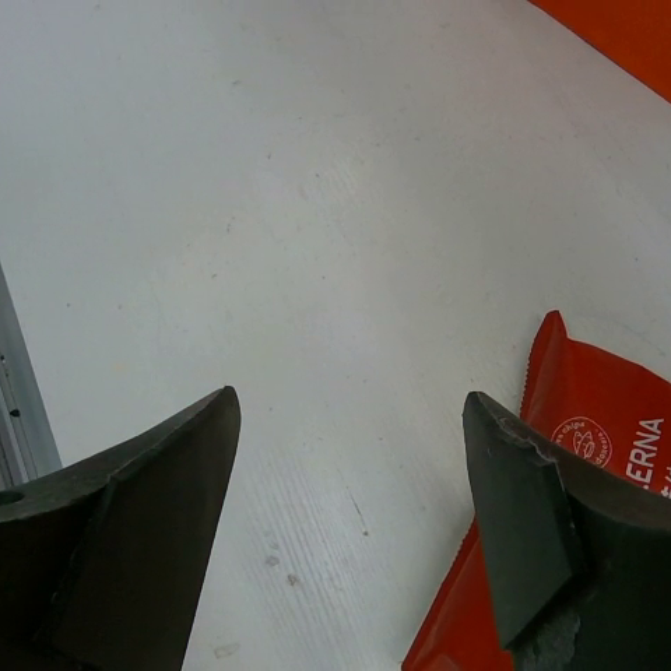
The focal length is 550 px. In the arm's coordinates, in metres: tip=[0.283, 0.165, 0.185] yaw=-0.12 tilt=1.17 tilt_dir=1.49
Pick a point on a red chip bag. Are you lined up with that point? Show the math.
Red chip bag: at (599, 404)
Spot straight below the gripper: (394, 454)
Error right in the image ~ 0.097 m
Error up in the image ~ 0.017 m
Image right, in the arm's axes = (cos(yaw), sin(yaw)) = (cos(-0.12), sin(-0.12)) = (0.993, -0.120)
Image up, in the arm's axes = (-sin(yaw), cos(yaw)) = (0.120, 0.993)
Move = error right * image right + error up * image up = 0.097 * (0.993, -0.120) + 0.017 * (0.120, 0.993) = (0.098, 0.005) m
New position = tip + move = (0.283, 0.165) + (0.098, 0.005) = (0.381, 0.170) m
Distance to move = sqrt(0.098**2 + 0.005**2) = 0.098 m
Lined up (within 0.02 m)? 0.098 >= 0.02, so no
